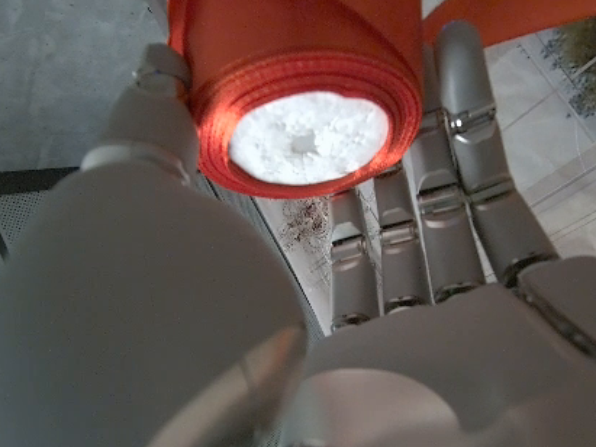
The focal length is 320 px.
Given the surface at <174, 121> and the surface at <60, 142>, the farther one from the lens is the surface at <60, 142>.
Given the surface at <147, 145> and the white core at pixel <308, 138>, the farther one from the lens is the white core at pixel <308, 138>.
Given the surface at <472, 116> and the surface at <564, 135>, the farther one from the lens is the surface at <564, 135>.
Given the surface at <318, 273> and the surface at <132, 113>, the farther one from the lens is the surface at <318, 273>.
